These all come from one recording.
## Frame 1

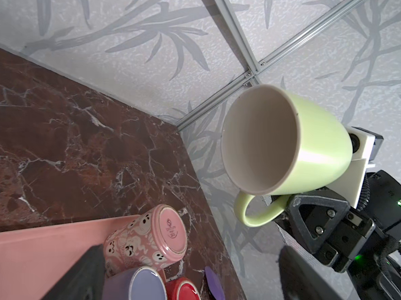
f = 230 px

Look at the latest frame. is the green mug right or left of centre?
right
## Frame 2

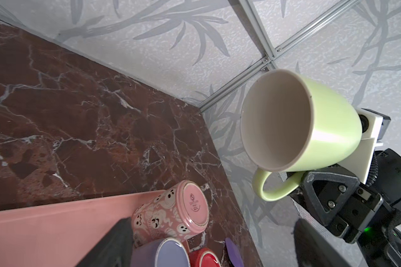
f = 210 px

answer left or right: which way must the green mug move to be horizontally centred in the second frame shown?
left
